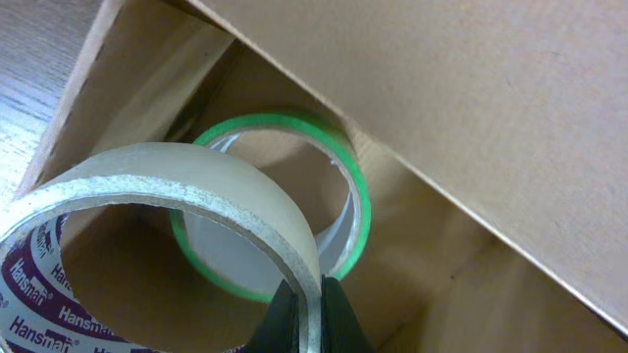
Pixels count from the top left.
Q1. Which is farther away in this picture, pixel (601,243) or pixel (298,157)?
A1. pixel (298,157)

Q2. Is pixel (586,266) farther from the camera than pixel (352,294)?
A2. no

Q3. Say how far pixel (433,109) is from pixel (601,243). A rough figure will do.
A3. 3 inches

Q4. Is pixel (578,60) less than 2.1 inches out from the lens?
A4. no

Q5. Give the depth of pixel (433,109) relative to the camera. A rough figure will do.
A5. 3 inches

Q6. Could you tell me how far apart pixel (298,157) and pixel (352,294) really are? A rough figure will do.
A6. 4 inches

